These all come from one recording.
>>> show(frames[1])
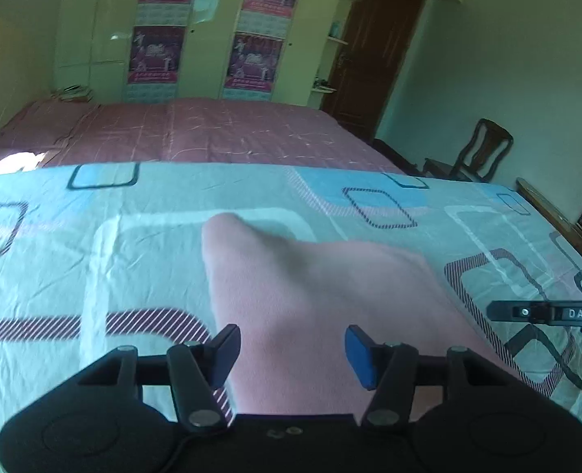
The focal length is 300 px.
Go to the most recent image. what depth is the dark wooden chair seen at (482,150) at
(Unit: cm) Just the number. 215.4
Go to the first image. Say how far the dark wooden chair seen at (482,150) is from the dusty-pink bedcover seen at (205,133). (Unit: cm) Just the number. 225.0
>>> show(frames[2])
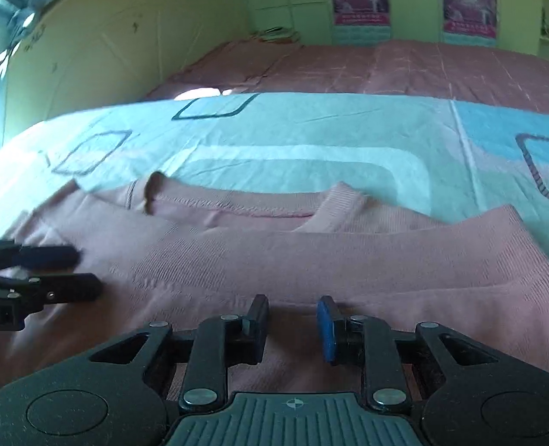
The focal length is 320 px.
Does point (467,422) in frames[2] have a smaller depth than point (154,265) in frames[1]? yes
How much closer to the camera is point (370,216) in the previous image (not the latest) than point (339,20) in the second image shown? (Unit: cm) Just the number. 145.1
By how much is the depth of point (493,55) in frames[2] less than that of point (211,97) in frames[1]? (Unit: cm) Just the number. 98.0
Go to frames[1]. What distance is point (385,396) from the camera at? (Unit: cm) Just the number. 6.5
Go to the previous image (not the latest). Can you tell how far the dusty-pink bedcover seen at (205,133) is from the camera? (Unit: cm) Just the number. 112.5
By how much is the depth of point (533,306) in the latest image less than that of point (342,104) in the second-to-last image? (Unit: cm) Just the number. 289.9
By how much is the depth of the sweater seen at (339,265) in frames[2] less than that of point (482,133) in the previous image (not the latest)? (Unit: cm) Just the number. 197.4
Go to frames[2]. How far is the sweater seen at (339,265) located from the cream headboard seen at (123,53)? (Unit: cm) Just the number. 133.8
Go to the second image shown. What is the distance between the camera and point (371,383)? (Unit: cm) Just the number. 6.0
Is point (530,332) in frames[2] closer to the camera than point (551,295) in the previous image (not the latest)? yes
